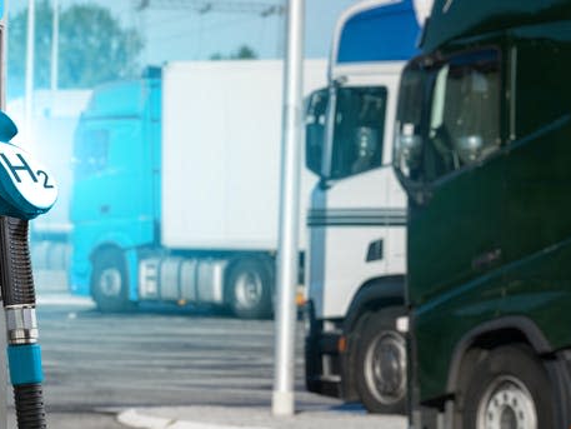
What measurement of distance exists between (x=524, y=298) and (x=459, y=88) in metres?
1.65

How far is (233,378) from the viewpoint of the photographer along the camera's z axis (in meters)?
17.8

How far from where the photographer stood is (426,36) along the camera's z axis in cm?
1029

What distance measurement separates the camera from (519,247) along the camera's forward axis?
879cm

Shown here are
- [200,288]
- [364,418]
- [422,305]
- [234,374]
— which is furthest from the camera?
[200,288]

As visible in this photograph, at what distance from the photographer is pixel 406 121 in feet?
34.6

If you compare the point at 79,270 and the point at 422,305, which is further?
the point at 79,270

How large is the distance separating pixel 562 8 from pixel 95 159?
20.8 meters

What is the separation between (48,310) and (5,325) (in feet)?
105

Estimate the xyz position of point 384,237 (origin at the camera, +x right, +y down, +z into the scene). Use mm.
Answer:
(912, 208, 14617)

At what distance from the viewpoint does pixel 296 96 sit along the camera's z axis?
13003 millimetres

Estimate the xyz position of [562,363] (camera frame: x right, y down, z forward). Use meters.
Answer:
(1.47, 0.79, 8.41)

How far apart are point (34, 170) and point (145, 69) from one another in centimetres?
2647

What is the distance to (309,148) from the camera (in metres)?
15.3

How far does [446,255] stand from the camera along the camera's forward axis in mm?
9632

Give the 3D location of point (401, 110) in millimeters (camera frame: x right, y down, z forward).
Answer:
(775, -692, 10555)

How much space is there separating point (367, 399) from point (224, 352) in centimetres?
835

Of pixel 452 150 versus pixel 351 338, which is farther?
pixel 351 338

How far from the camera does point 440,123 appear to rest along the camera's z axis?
33.2 feet

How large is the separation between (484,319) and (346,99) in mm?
5976

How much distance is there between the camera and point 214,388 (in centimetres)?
1642

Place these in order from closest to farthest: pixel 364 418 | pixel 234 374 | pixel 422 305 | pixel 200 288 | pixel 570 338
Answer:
pixel 570 338
pixel 422 305
pixel 364 418
pixel 234 374
pixel 200 288

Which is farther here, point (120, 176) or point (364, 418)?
point (120, 176)
